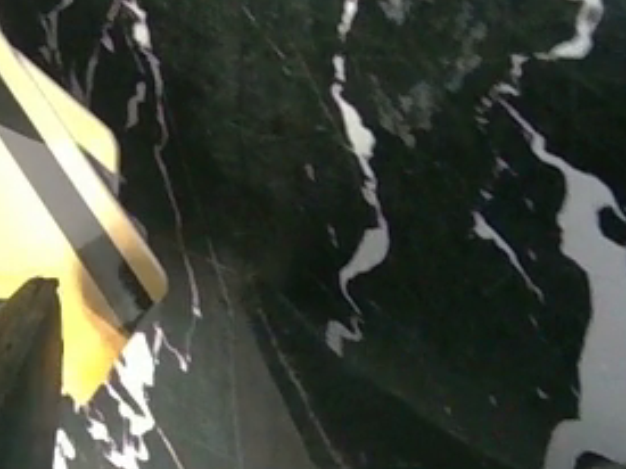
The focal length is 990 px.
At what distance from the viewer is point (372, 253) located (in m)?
0.132

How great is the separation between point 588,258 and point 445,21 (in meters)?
0.029

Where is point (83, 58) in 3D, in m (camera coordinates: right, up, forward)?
(-0.039, 0.030, 0.164)

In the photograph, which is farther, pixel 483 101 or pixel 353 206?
pixel 353 206

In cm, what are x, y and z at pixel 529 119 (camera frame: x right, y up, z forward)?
(2.2, 1.2, 10.5)

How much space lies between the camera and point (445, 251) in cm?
12.3

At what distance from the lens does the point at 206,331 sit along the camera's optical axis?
0.172 meters

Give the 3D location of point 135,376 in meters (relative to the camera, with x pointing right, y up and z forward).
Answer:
(-0.037, -0.029, 0.203)

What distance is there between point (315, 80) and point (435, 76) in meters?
0.020

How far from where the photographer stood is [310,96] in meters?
0.128

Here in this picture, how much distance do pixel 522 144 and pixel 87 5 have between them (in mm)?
81

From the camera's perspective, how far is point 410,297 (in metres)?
0.131

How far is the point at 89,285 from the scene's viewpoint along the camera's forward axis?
17.1cm

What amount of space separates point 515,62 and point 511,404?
0.044 metres

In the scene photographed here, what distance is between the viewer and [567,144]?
104 mm

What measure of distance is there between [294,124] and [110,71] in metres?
0.044

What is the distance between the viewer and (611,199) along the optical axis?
0.338 feet

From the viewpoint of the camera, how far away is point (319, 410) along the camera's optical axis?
0.094 m

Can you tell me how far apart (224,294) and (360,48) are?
0.059 metres
